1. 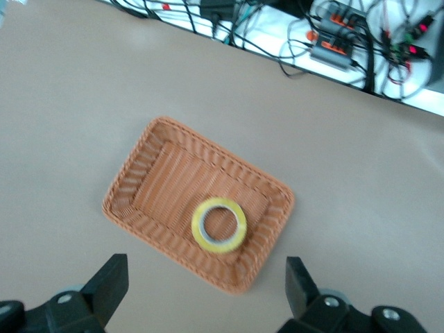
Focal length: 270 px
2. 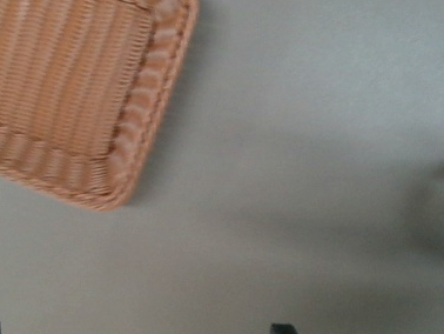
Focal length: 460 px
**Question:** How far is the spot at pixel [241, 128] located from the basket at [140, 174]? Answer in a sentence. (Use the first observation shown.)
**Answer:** The segment joining the spot at pixel [241, 128] and the basket at [140, 174] has a length of 0.251 m.

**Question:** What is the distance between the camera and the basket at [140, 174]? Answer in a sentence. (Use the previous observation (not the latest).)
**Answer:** The z-distance from the camera to the basket at [140, 174] is 0.596 m.

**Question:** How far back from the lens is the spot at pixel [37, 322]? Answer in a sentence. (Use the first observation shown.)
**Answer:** Along the camera's viewing axis, the spot at pixel [37, 322] is 0.099 m out.

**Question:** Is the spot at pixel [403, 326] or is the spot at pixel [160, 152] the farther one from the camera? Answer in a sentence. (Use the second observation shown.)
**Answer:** Of the spot at pixel [403, 326] and the spot at pixel [160, 152], the camera is farther from the spot at pixel [403, 326].

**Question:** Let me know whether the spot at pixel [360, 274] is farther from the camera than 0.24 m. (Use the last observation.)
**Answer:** yes

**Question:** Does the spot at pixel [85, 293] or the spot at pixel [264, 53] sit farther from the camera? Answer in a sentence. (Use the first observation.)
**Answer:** Out of the spot at pixel [85, 293] and the spot at pixel [264, 53], the one further from the camera is the spot at pixel [264, 53].

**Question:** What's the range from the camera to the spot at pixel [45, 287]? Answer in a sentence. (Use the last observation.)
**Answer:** The camera sees the spot at pixel [45, 287] at a depth of 0.527 m.

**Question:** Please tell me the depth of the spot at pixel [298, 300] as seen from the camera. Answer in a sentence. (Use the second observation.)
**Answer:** Relative to the camera, the spot at pixel [298, 300] sits at a depth of 0.570 m.

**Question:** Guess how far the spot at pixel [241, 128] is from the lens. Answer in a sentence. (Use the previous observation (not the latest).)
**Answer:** The spot at pixel [241, 128] lies at roughly 0.618 m from the camera.

